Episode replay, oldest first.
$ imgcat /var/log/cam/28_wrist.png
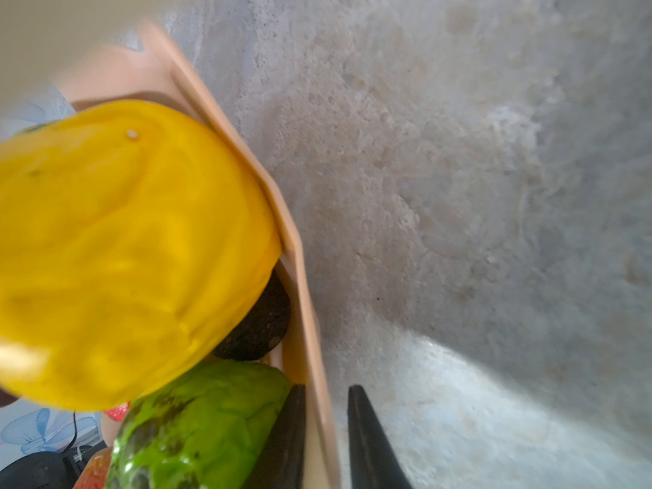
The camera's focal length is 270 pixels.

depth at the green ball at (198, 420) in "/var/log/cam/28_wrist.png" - 8 cm
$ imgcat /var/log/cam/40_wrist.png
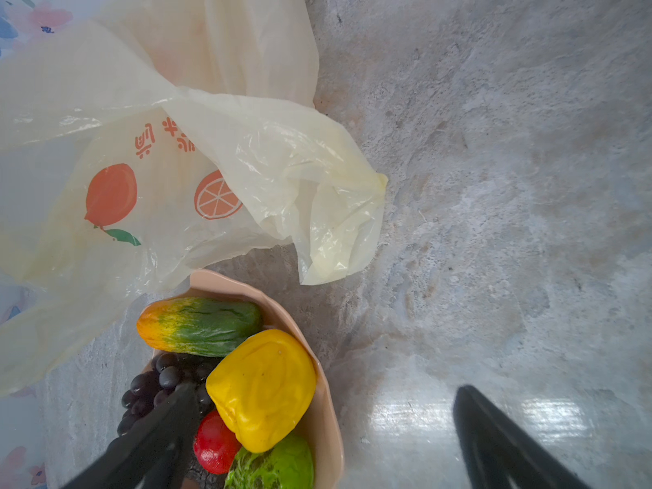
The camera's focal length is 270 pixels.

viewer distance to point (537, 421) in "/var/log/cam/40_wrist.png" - 20 cm
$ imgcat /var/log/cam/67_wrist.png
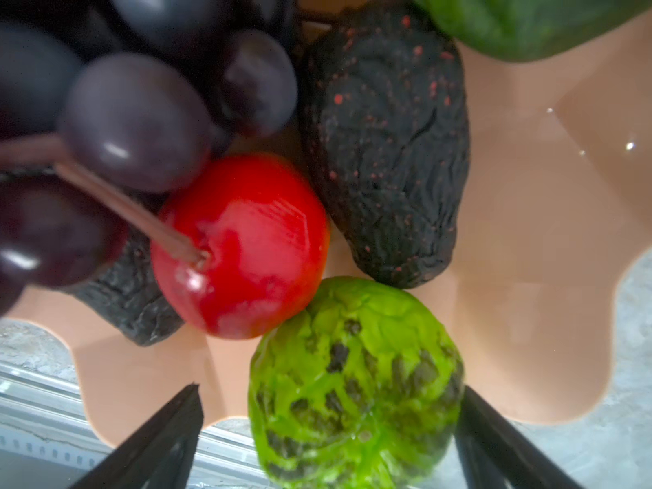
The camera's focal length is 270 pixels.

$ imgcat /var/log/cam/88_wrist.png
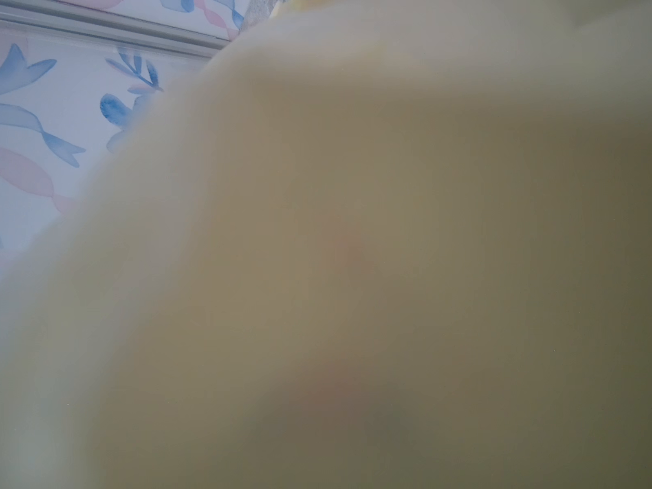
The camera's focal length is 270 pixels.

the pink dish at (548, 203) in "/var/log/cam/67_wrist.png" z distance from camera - 10 cm
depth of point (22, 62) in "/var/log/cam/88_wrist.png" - 41 cm
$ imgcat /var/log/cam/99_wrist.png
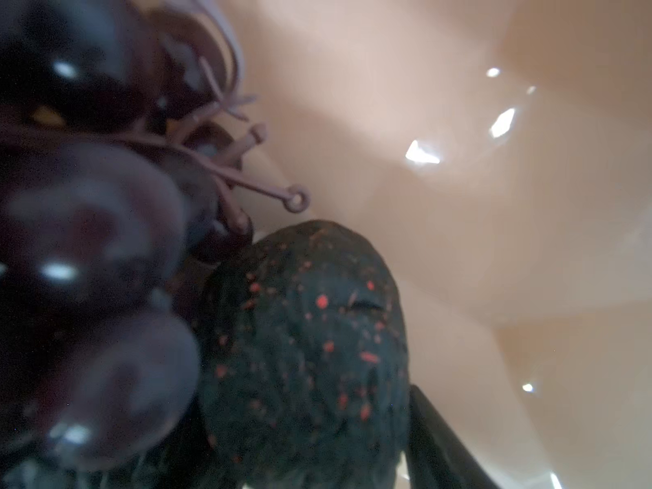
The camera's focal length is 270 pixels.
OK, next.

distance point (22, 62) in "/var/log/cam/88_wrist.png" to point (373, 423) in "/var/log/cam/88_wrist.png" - 64 cm
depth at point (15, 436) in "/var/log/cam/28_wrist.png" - 52 cm
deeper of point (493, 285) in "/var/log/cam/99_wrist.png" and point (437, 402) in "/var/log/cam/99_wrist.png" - point (437, 402) in "/var/log/cam/99_wrist.png"
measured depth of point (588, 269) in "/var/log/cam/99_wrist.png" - 8 cm
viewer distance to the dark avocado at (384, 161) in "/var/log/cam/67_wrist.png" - 7 cm
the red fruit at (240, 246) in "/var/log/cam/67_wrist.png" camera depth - 6 cm
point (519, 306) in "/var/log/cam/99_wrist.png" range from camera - 9 cm
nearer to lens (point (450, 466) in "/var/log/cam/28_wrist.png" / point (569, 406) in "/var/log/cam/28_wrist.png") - point (569, 406) in "/var/log/cam/28_wrist.png"
